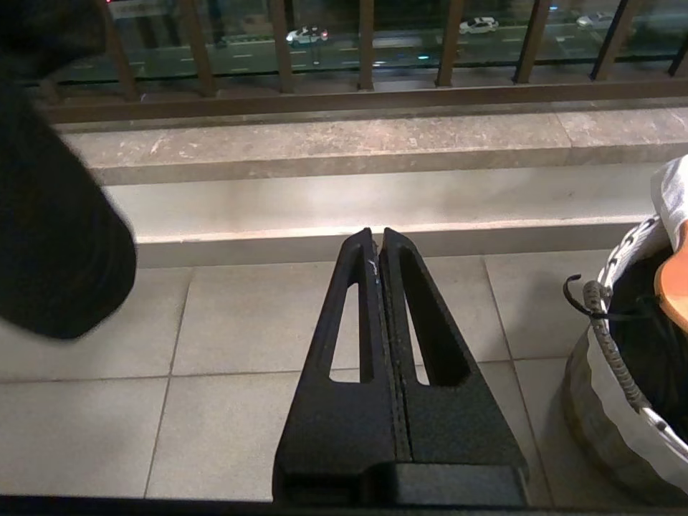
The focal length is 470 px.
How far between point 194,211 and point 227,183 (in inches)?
3.55

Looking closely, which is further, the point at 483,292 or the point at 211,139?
the point at 483,292

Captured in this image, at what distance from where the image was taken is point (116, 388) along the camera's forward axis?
2.559ft

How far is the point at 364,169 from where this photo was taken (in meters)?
0.753

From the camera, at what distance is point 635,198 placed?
2.828ft

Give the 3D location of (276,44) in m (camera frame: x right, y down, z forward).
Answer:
(-0.100, -0.317, 0.691)

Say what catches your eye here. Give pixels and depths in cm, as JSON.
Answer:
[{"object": "basket", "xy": [614, 359], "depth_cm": 46.1}]

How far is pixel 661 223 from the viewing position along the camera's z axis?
55.4 cm

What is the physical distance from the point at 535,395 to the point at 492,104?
1.566 feet

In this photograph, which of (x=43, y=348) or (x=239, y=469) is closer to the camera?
(x=239, y=469)

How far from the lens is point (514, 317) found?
2.790 feet

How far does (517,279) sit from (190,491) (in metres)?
0.673

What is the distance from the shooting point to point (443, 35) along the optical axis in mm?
705

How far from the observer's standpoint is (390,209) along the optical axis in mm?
863

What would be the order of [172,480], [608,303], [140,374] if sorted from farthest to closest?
[140,374], [172,480], [608,303]

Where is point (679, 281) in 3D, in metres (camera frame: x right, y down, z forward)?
(0.322, 0.023, 0.453)

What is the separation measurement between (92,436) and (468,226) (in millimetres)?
739

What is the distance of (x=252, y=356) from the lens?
2.660 ft
